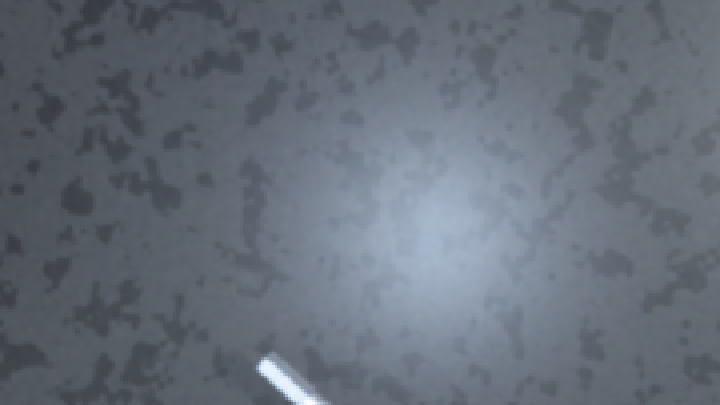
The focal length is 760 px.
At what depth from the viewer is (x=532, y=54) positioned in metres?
0.14

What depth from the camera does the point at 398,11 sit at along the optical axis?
140 mm

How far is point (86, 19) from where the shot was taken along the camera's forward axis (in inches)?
5.71

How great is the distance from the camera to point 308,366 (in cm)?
14.2

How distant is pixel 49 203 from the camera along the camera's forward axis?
0.15 meters
